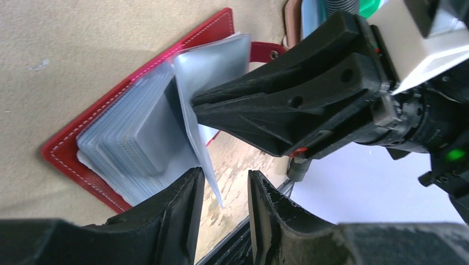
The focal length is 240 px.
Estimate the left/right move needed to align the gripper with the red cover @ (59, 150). 7.9 centimetres to the left
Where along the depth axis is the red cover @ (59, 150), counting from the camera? 11.5 centimetres
